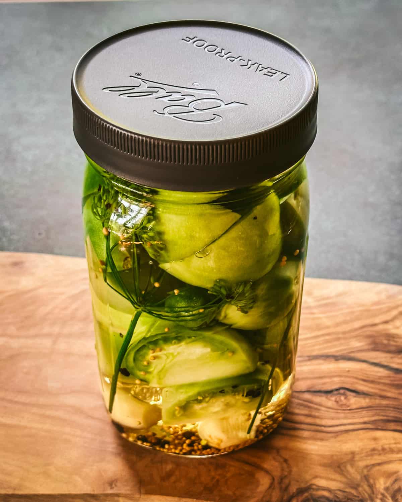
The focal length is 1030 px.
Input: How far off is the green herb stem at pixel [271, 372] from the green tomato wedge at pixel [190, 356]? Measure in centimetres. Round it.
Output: Around 4cm, point to point.
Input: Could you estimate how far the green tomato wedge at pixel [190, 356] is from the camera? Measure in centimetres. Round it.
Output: The depth is 42cm.
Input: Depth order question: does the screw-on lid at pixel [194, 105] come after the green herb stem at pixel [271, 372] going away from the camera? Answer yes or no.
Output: No.
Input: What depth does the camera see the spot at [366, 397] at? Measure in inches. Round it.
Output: 19in, roughly.
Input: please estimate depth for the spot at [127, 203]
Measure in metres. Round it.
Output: The depth is 0.41m.
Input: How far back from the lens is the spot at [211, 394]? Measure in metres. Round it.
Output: Roughly 0.44m from the viewpoint.
